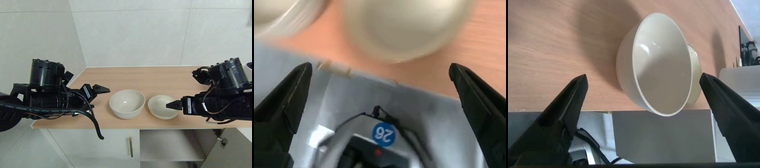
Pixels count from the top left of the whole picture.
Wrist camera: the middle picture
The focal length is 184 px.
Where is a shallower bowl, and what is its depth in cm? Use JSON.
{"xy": [405, 10], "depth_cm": 22.1}
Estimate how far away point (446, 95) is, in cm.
19.1
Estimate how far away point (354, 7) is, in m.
0.22
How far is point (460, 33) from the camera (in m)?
0.20
